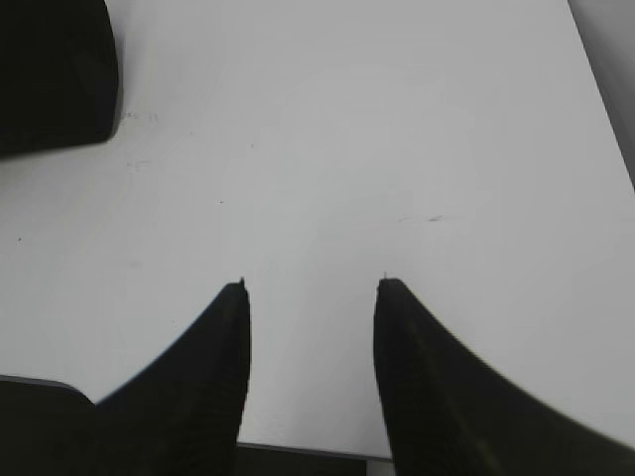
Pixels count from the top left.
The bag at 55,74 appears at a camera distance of 37 cm.
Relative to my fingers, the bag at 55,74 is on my left.
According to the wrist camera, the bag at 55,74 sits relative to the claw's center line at 2 cm up.
